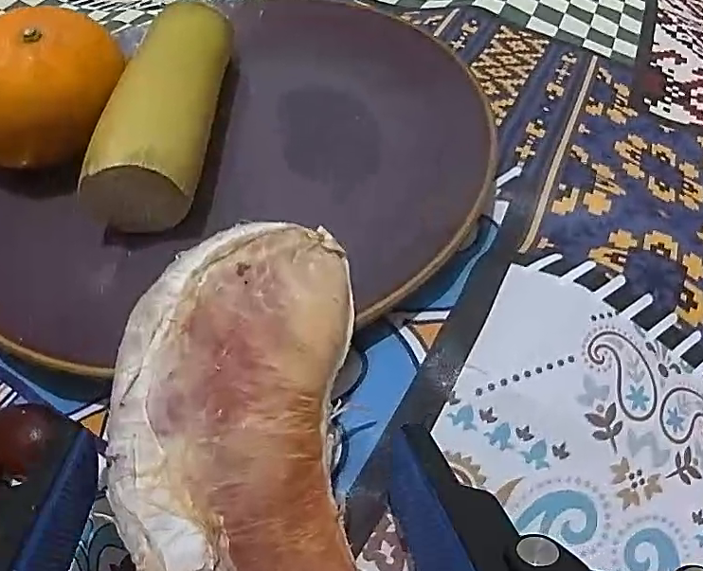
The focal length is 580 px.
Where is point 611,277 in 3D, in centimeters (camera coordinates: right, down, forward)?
(7.6, -0.2, 15.8)

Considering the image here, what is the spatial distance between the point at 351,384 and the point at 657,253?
104 mm

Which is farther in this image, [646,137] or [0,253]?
[646,137]

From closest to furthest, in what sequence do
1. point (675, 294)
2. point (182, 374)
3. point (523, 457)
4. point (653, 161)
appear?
point (182, 374) < point (523, 457) < point (675, 294) < point (653, 161)

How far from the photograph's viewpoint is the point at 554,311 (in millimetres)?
151

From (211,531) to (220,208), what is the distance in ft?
0.366

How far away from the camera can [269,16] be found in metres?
0.239

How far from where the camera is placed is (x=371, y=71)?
0.214 meters

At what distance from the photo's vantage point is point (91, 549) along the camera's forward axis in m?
0.113

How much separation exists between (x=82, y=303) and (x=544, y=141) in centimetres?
16.4

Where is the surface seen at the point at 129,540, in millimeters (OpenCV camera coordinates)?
(-39, 47, 94)

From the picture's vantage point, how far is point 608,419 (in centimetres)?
13.5

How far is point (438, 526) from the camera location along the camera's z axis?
8.8 centimetres

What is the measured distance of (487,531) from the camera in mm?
83

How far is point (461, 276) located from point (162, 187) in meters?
0.088

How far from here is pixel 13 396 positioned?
14.5 cm

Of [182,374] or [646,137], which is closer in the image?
[182,374]
